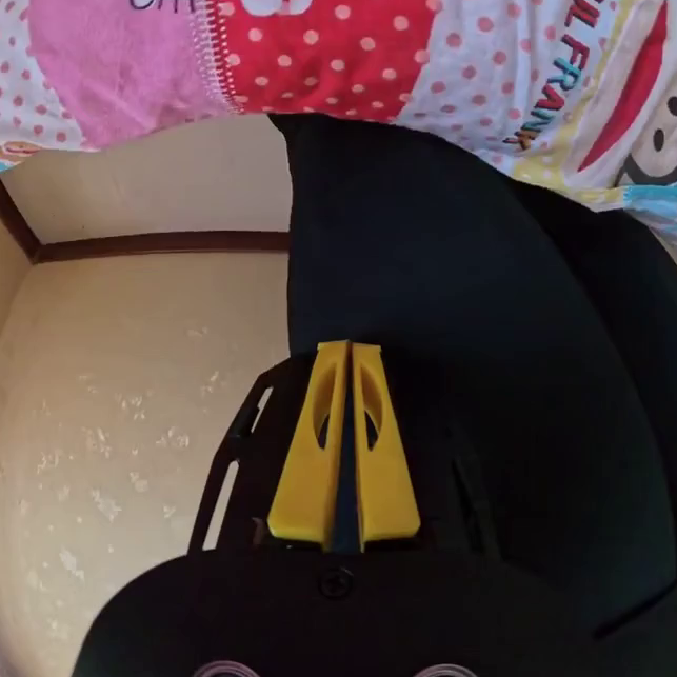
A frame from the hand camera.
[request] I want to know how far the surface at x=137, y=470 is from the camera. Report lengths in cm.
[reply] Approximately 58.1cm.
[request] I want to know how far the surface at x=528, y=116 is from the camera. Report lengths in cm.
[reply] Approximately 12.2cm.
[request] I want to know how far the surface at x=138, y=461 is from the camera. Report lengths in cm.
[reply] Approximately 59.0cm.
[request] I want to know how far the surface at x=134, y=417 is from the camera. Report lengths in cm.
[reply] Approximately 63.7cm.
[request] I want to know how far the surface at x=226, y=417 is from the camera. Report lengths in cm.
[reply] Approximately 65.8cm.
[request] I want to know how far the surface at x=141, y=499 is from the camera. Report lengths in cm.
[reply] Approximately 55.0cm.
